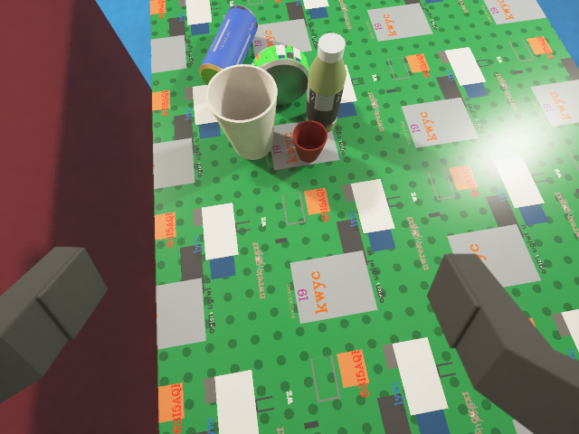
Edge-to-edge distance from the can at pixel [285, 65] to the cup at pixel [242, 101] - 2.7 cm
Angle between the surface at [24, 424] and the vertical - 0 degrees
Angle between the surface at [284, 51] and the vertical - 80 degrees
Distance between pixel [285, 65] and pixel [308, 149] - 11.8 cm
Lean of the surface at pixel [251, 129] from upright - 7 degrees
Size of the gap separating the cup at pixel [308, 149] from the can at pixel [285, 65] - 6.7 cm
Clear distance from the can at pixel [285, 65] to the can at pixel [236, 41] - 3.1 cm
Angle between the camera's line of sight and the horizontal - 72 degrees
